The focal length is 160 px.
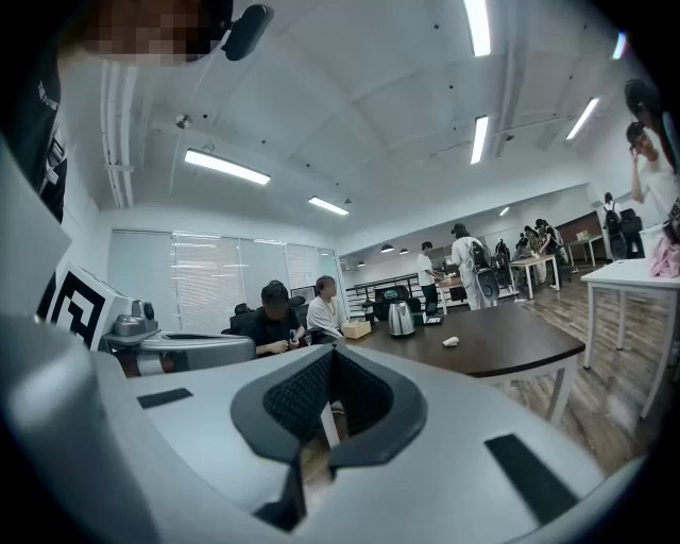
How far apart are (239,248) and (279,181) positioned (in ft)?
5.720

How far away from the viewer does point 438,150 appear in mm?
2858

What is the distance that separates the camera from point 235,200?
118.43 inches

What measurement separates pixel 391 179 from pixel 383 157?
34.30 inches

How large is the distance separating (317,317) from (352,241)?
382.9 cm

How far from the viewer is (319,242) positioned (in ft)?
15.971

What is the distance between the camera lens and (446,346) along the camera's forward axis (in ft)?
1.956

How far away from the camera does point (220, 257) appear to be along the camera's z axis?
257.2cm

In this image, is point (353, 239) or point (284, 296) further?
point (353, 239)

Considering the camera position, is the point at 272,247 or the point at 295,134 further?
the point at 272,247

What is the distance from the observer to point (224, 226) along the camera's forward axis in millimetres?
2763

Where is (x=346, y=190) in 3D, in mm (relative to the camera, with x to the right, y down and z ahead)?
(266, -2210, 4255)

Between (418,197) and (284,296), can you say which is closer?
(284,296)

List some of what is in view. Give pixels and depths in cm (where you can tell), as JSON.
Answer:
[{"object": "tea bag", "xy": [451, 340], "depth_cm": 59.5}, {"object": "kettle", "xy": [400, 317], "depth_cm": 88.5}, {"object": "white table", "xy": [636, 277]}]

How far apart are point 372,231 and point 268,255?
3118 mm

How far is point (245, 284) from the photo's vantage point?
9.250 feet

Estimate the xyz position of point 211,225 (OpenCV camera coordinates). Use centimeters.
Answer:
(-239.9, -82.8, 256.2)

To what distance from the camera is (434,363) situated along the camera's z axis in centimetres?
49.5
